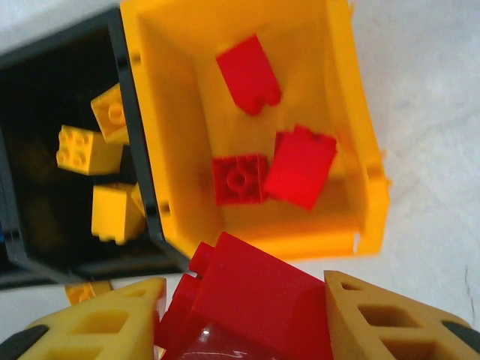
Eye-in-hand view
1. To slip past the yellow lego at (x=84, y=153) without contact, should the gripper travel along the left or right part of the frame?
Right.
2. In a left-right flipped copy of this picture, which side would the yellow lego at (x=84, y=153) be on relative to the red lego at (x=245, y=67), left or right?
Right.
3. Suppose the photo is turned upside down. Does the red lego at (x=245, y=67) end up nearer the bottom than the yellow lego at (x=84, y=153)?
Yes.
